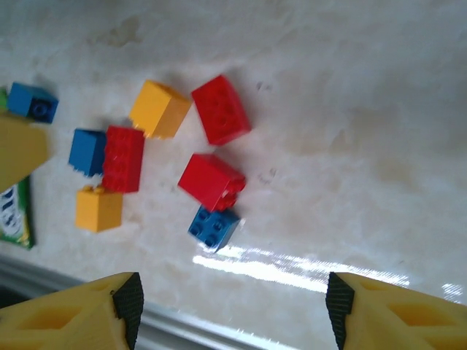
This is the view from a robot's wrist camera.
A curtain is lowered over the photo from its top edge. Which of the orange-yellow lego seen at column 159, row 109 or the small blue studded plastic brick seen at column 213, row 227 gets covered first?
=> The orange-yellow lego.
In the camera image, if the gripper moves a little to the right, is it moving away from or toward the orange-yellow lego seen at column 159, row 109?
=> Away from.
Would telling the robot to swing its gripper rightward in the camera frame send it away from it or toward it, with respect to the orange-yellow lego seen at column 159, row 109?
=> Away from it.
